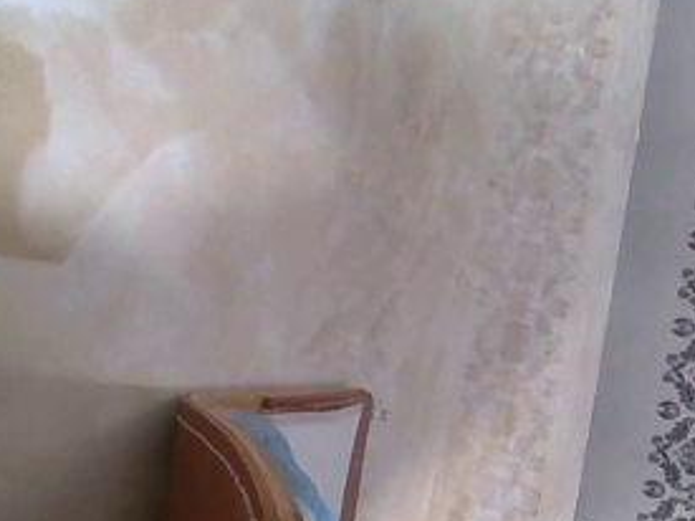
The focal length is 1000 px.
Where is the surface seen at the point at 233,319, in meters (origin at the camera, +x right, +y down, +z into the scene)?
(-0.019, 0.010, 0.167)

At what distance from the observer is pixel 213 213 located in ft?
0.511

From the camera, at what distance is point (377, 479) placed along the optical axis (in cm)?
25.4

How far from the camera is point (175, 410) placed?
0.152 metres

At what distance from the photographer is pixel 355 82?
20.3 centimetres

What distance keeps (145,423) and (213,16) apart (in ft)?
0.198

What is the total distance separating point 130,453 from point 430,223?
139 mm

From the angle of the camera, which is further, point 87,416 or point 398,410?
point 398,410

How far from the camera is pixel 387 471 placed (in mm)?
260

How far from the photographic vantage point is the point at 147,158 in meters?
0.137

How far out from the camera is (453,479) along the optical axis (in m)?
0.330

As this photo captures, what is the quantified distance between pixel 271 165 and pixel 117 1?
0.171 ft

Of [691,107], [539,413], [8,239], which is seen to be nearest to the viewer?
[8,239]

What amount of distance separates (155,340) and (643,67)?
0.513 m

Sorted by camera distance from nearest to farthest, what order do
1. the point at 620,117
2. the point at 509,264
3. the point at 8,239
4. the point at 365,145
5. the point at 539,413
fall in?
the point at 8,239 < the point at 365,145 < the point at 509,264 < the point at 539,413 < the point at 620,117

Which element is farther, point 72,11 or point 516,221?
point 516,221

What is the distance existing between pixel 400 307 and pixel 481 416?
11.8 cm

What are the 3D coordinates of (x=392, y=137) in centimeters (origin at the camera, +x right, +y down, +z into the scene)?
(1.0, -2.7, 22.7)

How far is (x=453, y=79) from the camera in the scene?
10.43 inches

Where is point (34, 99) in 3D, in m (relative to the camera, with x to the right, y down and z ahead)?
(-0.036, -0.018, 0.114)

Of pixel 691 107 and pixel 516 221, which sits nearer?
pixel 516 221

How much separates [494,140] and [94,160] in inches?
7.94

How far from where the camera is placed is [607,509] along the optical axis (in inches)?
28.59
